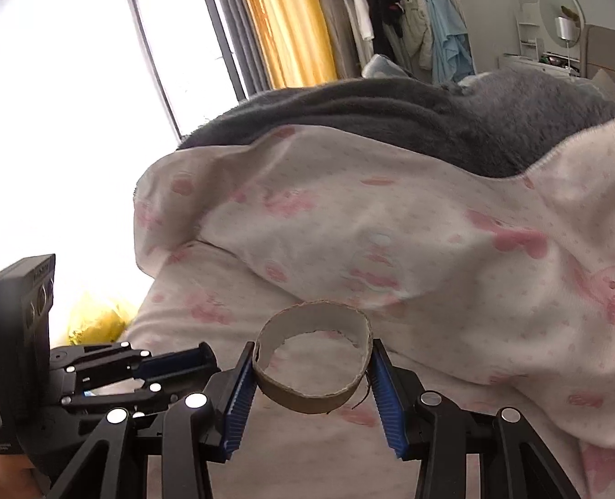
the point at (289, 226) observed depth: 23.7 cm
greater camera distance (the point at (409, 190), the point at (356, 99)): The point at (356, 99)
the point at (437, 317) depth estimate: 16.0 cm
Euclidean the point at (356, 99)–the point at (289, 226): 17.1 cm
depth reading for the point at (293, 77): 158.1 cm
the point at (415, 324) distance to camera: 16.8 cm
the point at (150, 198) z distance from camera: 33.5 cm
